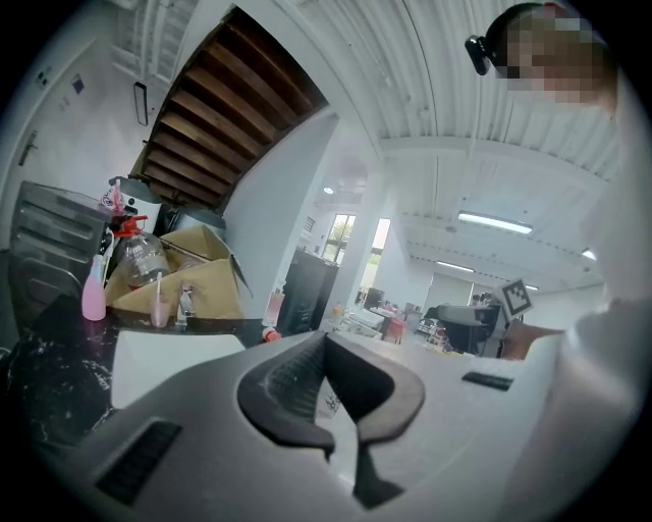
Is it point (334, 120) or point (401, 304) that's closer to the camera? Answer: point (334, 120)
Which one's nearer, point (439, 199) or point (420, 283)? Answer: point (439, 199)
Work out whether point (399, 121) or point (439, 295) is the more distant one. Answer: point (439, 295)
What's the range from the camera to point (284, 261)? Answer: 1.13 meters
